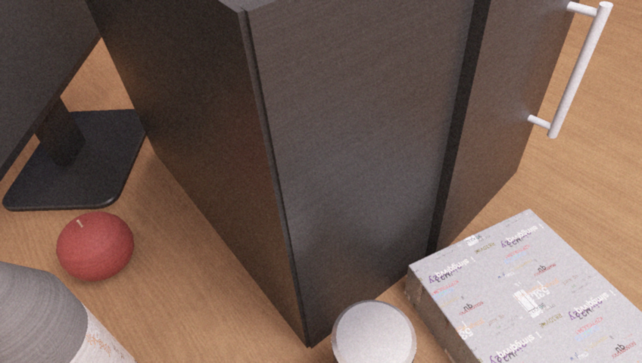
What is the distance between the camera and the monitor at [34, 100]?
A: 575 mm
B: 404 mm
A
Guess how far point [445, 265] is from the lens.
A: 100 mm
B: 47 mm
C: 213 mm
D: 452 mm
D
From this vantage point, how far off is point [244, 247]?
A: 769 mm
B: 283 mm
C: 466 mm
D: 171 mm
C
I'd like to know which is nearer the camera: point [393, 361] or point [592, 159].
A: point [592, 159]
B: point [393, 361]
B
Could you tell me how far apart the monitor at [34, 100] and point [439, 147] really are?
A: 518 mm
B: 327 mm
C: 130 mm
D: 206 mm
A
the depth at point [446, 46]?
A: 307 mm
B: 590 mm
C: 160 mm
A
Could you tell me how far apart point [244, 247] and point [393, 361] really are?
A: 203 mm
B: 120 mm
A
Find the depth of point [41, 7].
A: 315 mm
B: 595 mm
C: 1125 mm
B
